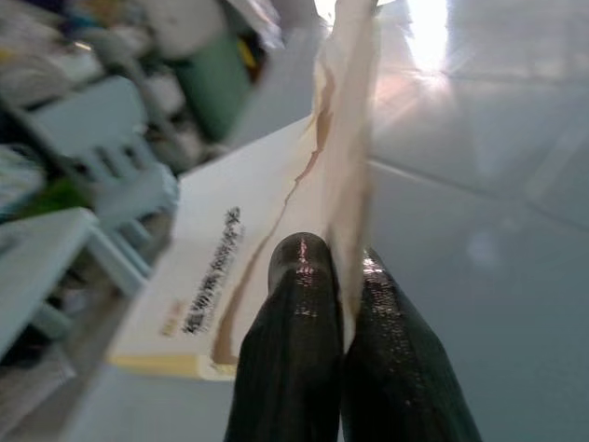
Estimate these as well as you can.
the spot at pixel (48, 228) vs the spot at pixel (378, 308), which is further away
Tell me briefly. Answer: It's the spot at pixel (48, 228).
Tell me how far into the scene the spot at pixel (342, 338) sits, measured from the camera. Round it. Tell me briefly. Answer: Its depth is about 7 cm.
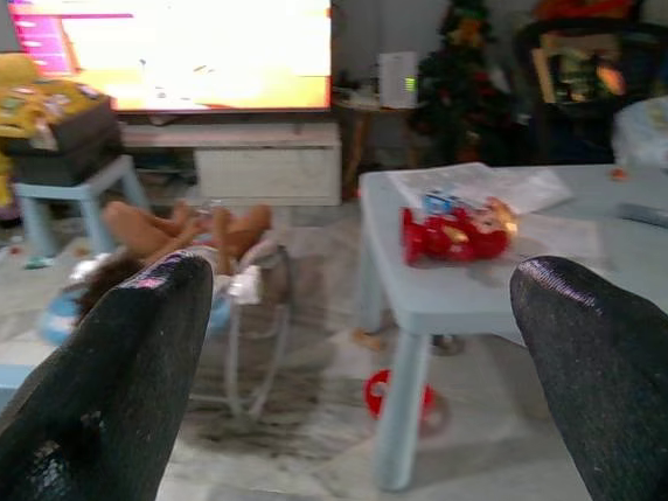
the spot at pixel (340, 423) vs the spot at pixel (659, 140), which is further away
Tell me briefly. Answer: It's the spot at pixel (659, 140).
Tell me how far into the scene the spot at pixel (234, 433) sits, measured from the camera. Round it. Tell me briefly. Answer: Its depth is about 104 cm.
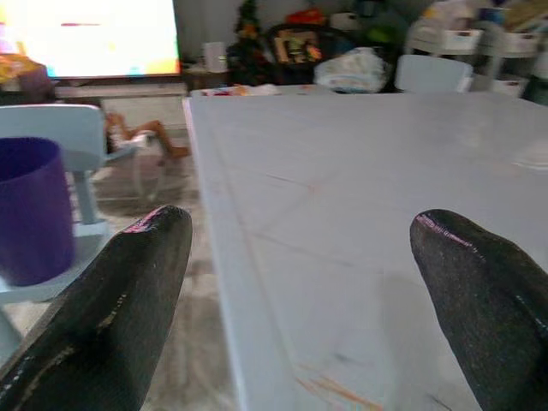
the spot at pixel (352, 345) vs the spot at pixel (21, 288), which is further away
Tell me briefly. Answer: It's the spot at pixel (21, 288).
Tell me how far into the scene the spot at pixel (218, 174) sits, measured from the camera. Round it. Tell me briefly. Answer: Its depth is about 43 cm.
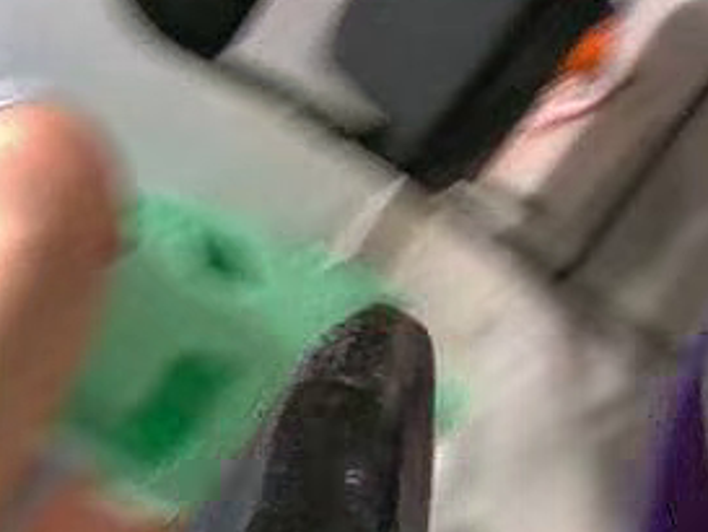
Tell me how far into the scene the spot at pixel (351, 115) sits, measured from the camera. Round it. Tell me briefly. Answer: Its depth is about 98 cm.
